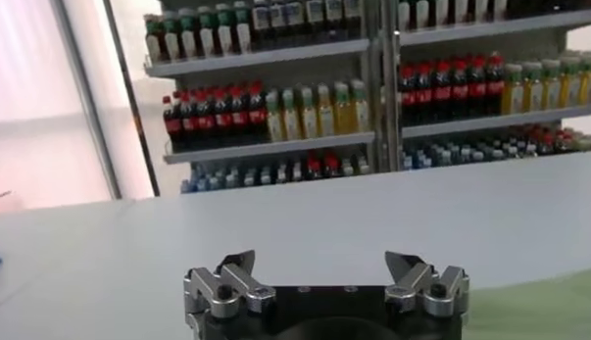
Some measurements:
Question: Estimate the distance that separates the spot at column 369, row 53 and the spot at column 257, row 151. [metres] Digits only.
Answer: 0.591

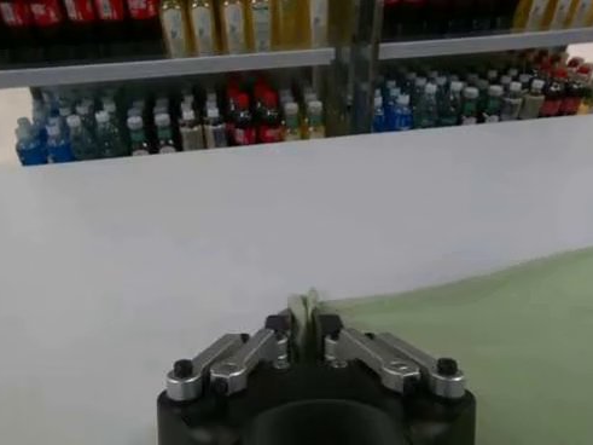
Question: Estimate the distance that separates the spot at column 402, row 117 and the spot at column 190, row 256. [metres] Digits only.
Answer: 1.060

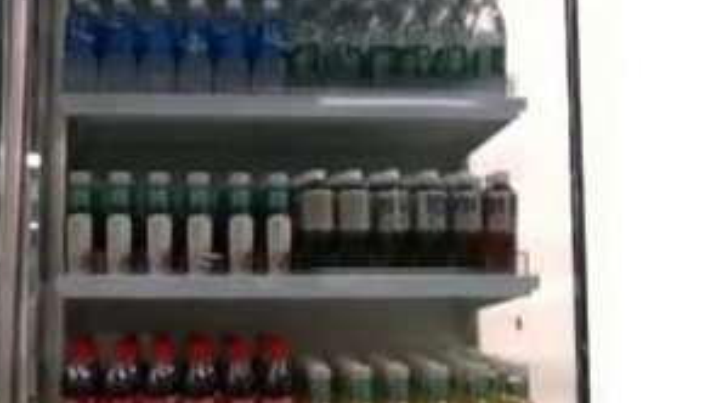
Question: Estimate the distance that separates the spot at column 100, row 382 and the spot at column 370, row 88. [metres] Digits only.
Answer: 0.756

